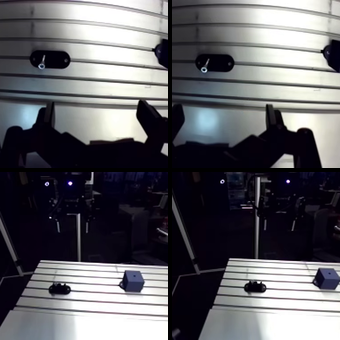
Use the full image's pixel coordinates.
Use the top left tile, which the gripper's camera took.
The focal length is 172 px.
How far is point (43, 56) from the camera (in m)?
0.428
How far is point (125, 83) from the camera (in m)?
0.467
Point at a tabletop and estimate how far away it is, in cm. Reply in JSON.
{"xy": [102, 89], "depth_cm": 47.4}
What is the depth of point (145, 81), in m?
0.468
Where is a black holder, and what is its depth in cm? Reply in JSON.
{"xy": [56, 59], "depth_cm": 42.7}
